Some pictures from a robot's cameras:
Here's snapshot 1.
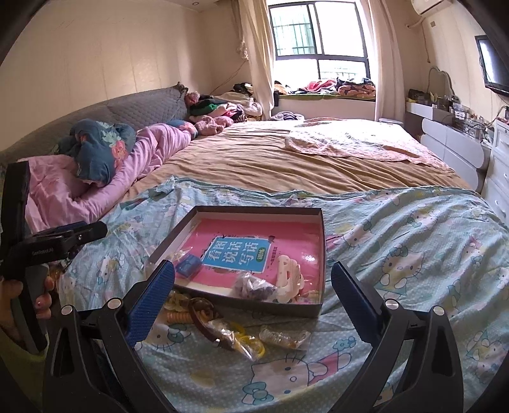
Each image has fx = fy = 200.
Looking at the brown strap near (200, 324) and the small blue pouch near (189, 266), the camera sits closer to the brown strap.
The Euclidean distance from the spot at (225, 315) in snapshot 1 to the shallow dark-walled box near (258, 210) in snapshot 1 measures 9.4 inches.
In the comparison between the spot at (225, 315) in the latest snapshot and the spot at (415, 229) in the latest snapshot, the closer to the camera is the spot at (225, 315) in the latest snapshot.
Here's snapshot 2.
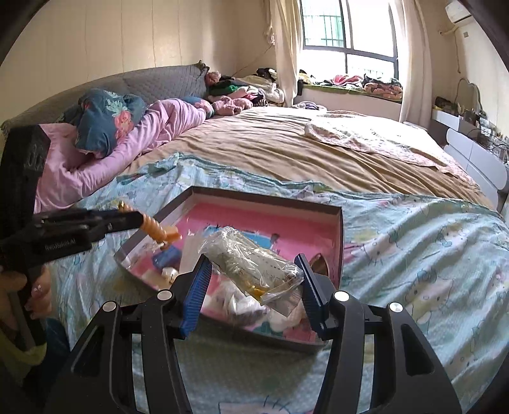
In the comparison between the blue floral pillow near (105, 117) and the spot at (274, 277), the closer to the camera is the spot at (274, 277).
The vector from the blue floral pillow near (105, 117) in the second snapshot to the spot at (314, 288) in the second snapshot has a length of 29.4 inches.
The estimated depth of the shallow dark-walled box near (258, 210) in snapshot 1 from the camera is 16.9 inches.
